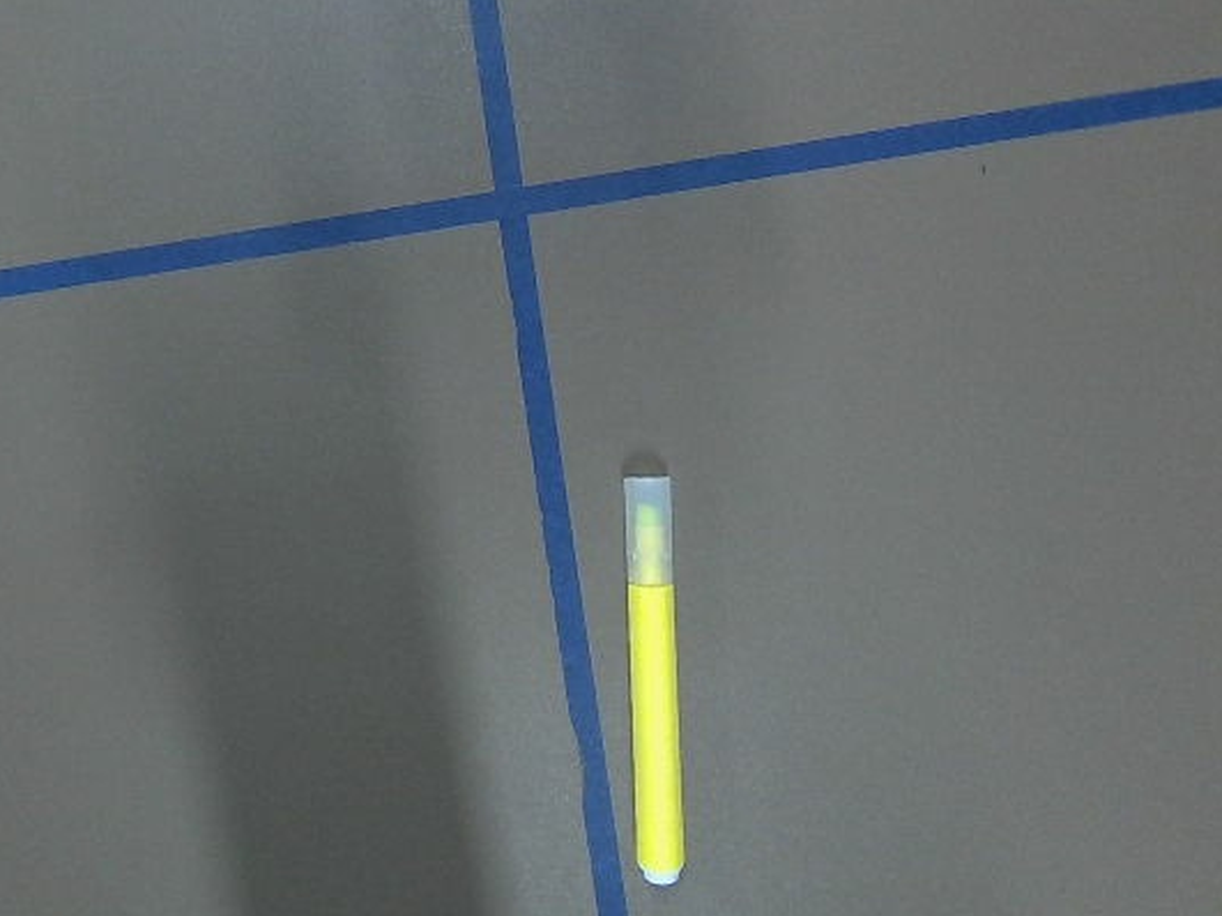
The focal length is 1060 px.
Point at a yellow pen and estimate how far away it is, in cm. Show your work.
Location: (659, 670)
Opposite edges: (646, 471), (661, 885)
Apparent span = √((661 - 646)² + (885 - 471)²) = 414 px
Real span ≈ 14.0 cm
Depth = focal length × real span / apparent span = 1060 × 14.0 / 414 = 35.8 cm
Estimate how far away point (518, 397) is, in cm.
36.9
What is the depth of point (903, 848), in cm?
36.0
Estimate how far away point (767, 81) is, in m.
0.365
